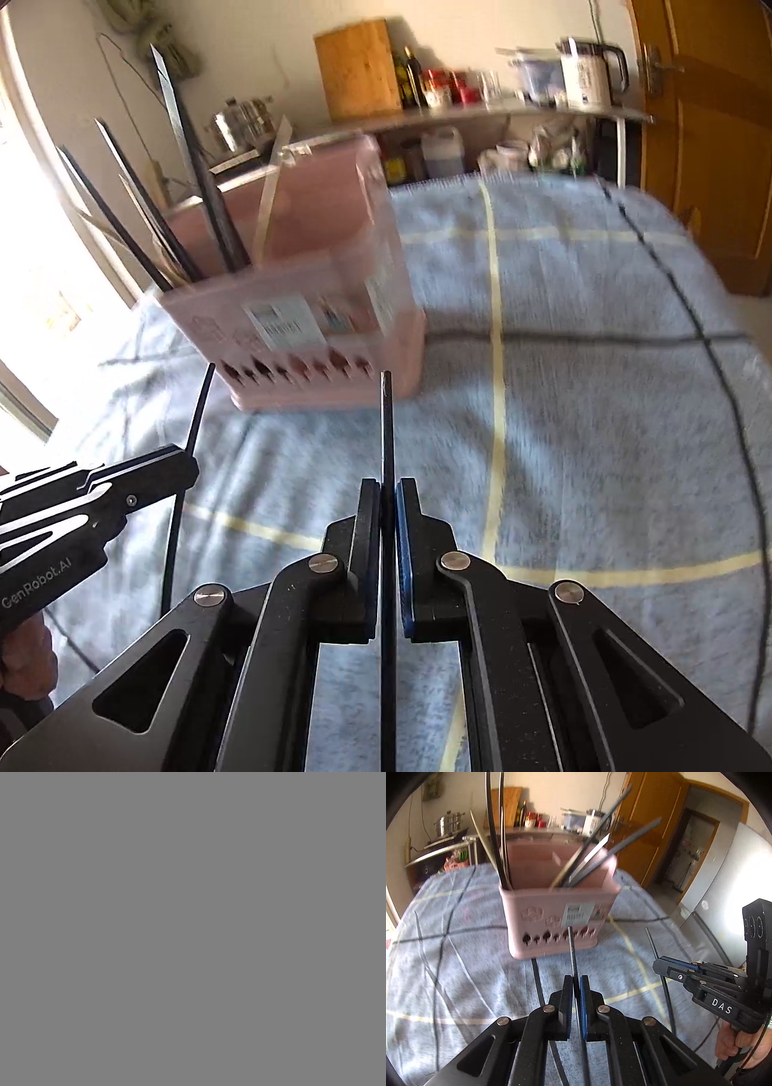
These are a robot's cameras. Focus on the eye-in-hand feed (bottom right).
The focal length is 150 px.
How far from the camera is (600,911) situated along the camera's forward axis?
19.2 cm

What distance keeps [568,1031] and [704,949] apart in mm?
991

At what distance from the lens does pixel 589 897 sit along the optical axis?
0.540 feet

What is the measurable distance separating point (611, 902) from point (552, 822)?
1.407m

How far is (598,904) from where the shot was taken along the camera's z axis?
18.0 centimetres

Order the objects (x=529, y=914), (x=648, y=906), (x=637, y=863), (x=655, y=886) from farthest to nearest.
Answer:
(x=655, y=886) → (x=637, y=863) → (x=648, y=906) → (x=529, y=914)

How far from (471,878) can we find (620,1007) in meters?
0.456

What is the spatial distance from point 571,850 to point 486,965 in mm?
210

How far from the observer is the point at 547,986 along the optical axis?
7.32 inches

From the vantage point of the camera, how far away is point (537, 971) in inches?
7.74

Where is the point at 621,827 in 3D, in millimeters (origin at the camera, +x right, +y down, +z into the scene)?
(397, -1027, 1011)

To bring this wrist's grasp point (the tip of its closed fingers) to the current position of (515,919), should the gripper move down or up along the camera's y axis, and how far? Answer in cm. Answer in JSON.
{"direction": "up", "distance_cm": 5.9}

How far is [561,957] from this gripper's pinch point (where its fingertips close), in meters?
0.093

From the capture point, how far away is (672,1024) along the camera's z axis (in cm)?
17.6

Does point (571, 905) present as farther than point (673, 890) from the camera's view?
No

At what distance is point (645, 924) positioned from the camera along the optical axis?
1.064ft

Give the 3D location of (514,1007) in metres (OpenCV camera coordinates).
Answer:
(-0.077, 0.080, 0.157)

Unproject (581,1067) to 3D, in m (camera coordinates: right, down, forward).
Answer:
(0.005, 0.147, 0.126)

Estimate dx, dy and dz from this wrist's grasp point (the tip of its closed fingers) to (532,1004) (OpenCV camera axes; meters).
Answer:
(-0.056, 0.043, 0.036)

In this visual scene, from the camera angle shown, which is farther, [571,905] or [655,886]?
[655,886]

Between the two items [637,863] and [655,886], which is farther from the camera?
[655,886]

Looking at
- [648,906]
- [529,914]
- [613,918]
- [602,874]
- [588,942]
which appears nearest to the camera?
[529,914]

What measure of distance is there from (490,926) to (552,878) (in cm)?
14.0

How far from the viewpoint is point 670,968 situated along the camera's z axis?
5.33 inches

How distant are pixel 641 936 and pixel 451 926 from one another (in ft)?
1.248

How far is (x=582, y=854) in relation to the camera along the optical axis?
0.526 feet

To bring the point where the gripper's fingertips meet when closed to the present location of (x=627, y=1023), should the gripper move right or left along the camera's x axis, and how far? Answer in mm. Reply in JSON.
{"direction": "right", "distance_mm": 26}
